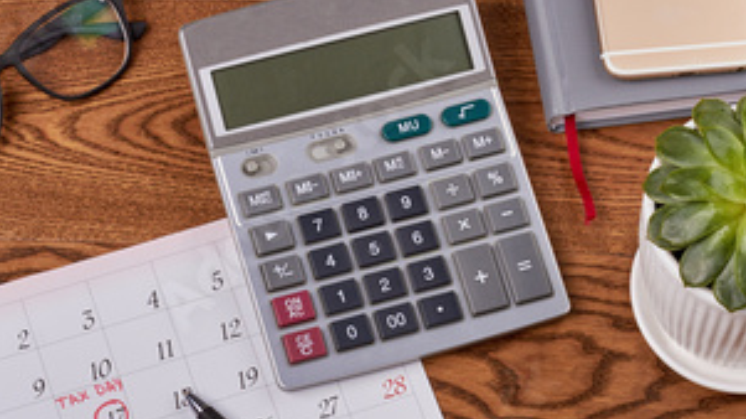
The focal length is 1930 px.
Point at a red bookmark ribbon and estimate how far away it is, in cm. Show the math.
Location: (578, 167)
Endpoints: (566, 117), (591, 221)
Size in pixels = √((591 − 566)² + (221 − 117)²) = 107 px
Physical size ≈ 5.0 cm
Distance = focal length × physical size ÷ size in pixels = 1930 × 5.0 ÷ 107 = 90.2 cm
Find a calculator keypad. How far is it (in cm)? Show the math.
Location: (397, 241)
Endpoints: (263, 281), (524, 204)
Size in pixels = √((524 − 263)² + (281 − 204)²) = 272 px
Physical size ≈ 12.4 cm
Distance = focal length × physical size ÷ size in pixels = 1930 × 12.4 ÷ 272 = 88.0 cm
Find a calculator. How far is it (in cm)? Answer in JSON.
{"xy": [370, 174], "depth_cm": 88.6}
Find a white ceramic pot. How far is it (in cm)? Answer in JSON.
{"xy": [732, 333], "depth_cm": 81.4}
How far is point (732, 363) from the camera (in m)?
0.85
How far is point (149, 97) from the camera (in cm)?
92.1
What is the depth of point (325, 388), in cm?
88.1
